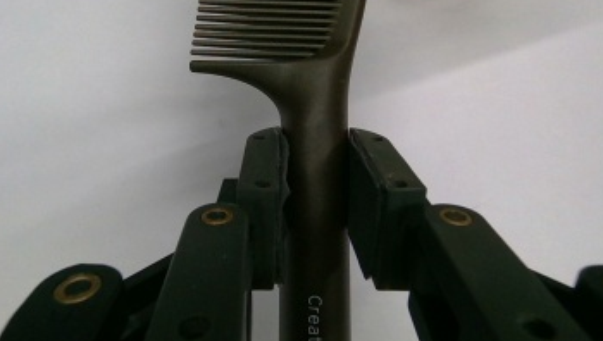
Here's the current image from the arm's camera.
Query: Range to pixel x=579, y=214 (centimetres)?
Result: Approx. 16.7 cm.
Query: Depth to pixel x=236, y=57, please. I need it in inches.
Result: Approx. 3.7 in.
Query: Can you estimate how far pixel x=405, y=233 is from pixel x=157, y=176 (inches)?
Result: Approx. 3.8 in.
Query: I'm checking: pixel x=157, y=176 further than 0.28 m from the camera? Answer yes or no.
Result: No.
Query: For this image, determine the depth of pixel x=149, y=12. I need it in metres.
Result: Approx. 0.156 m.
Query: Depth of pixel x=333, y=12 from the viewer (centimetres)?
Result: Approx. 9.5 cm.
